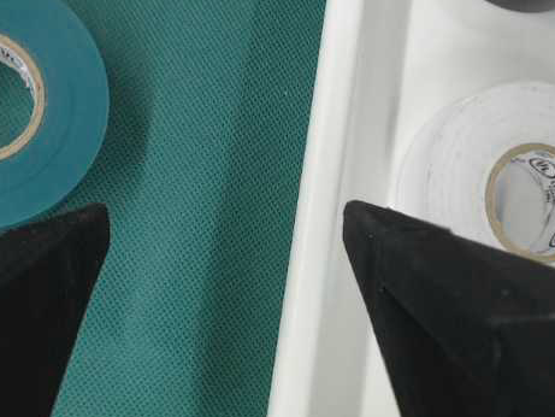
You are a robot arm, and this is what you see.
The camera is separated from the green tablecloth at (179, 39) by 237 mm.
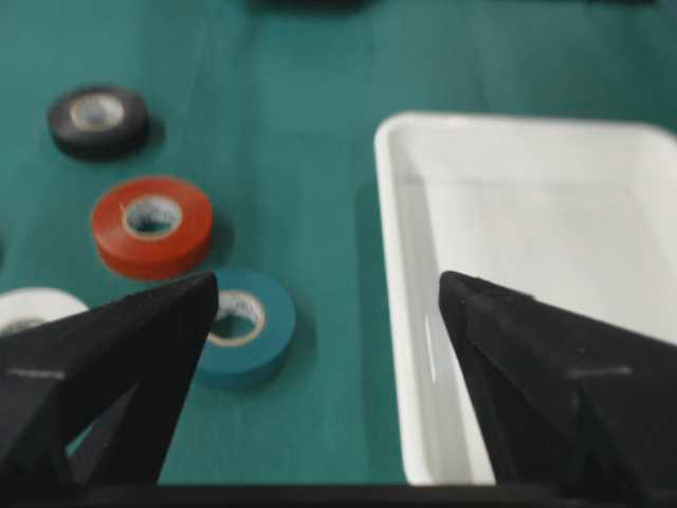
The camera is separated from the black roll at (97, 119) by 494 mm.
